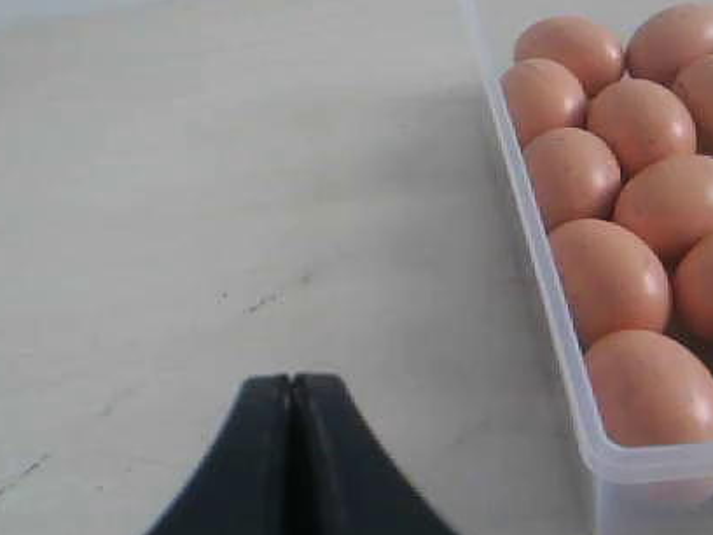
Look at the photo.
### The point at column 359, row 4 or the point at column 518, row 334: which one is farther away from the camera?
The point at column 359, row 4

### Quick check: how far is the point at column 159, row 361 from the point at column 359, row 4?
Roughly 33.6 cm

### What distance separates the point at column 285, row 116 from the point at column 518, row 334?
Roughly 20.8 cm

